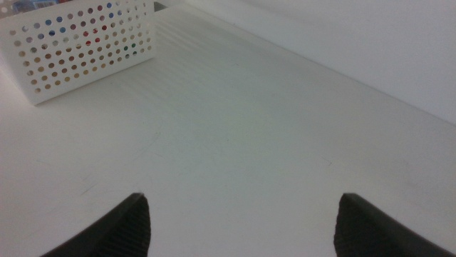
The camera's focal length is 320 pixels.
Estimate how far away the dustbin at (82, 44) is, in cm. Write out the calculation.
Physical size ≈ 24.5 cm
Edge pixels: (8, 64), (153, 25)
Size in the image = sqrt((153 - 8)^2 + (64 - 25)^2) = 150 px
Distance from the camera = focal length * physical size / size in the image = 320 * 24.5 / 150 = 52.3 cm
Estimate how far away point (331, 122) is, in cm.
51.6
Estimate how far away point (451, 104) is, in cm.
51.4
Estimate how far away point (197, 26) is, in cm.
76.2
